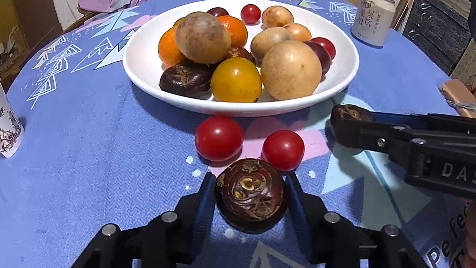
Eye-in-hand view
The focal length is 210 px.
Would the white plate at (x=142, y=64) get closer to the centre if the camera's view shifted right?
no

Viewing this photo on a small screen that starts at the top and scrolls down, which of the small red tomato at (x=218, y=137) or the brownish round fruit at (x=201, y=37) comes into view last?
the small red tomato

